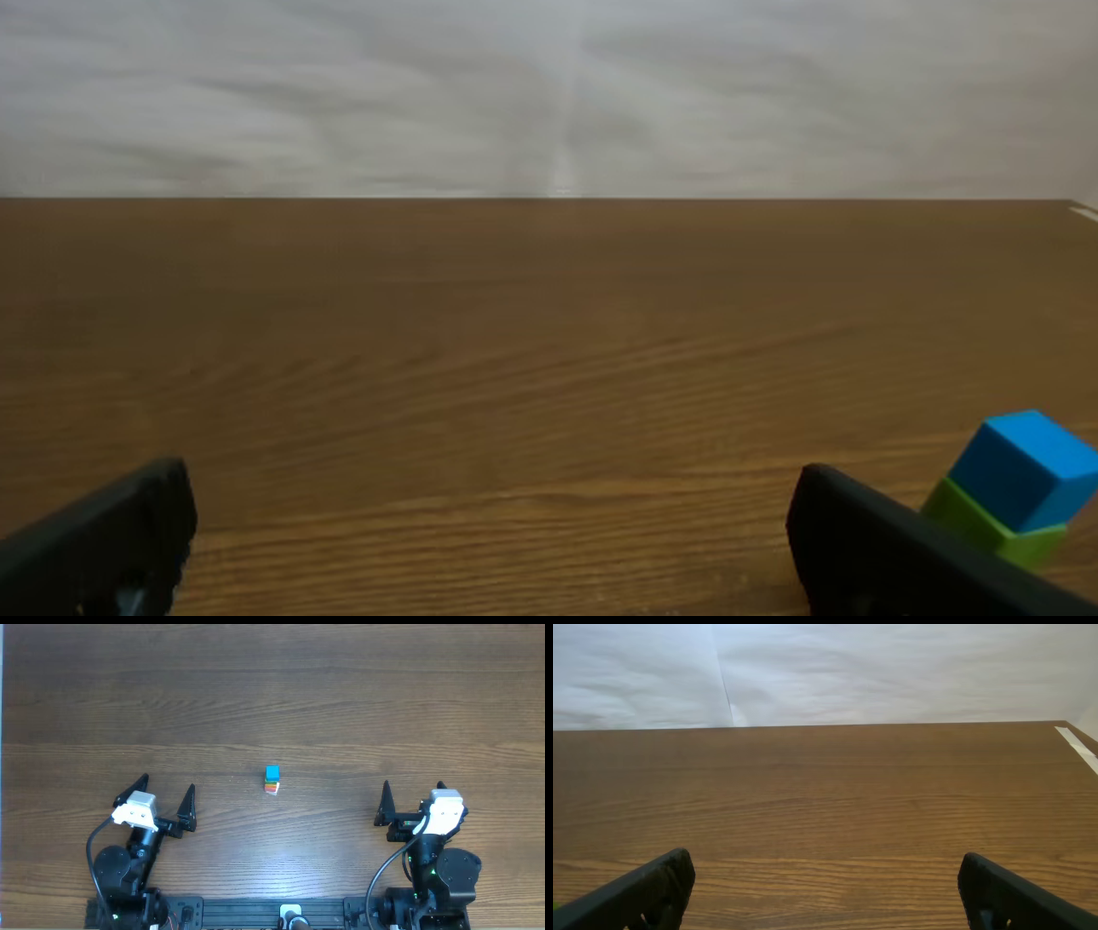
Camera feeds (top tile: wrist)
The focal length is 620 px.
**Question:** What vertical offset, in the gripper frame, lies between the green cube seen at (987, 524) and the gripper's approach axis in inches?
**Answer:** Down 4.1 in.

**Question:** Tell me the sideways distance I'd have to cover to line up with the blue cube seen at (1033, 468). (Unit: inches)
**Answer:** Right 6.9 in.

**Question:** For alignment with the green cube seen at (987, 524), is a rightward move of the end effector required?
**Answer:** Yes.

**Question:** Tell me whether the jaws would still fall short of the green cube seen at (987, 524) once pushed 8 in along their axis.
**Answer:** No.

